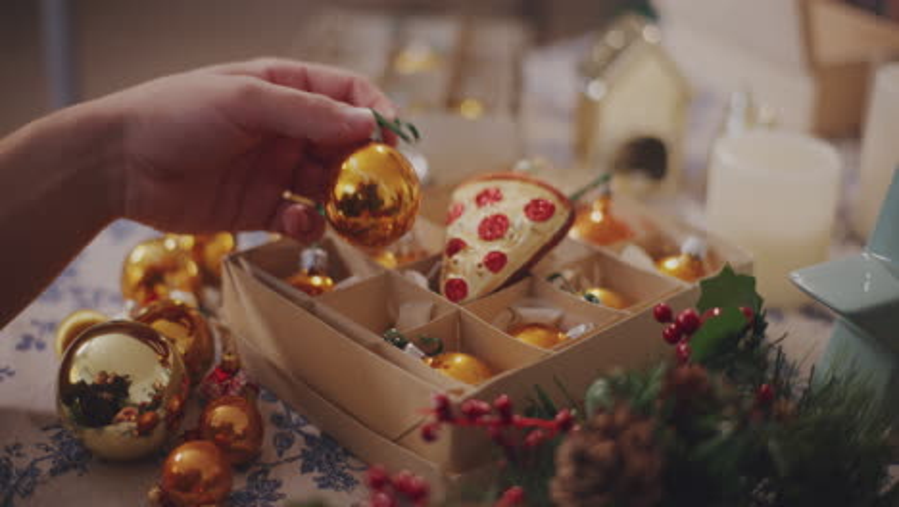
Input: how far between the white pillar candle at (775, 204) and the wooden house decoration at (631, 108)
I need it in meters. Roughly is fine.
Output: ~0.18 m
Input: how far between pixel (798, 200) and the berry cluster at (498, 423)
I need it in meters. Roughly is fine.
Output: ~0.30 m
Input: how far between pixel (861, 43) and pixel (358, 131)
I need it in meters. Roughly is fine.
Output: ~0.48 m
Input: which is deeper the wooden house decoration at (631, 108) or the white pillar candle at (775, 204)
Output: the wooden house decoration
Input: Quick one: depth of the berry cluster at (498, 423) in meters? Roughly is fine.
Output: ~0.56 m
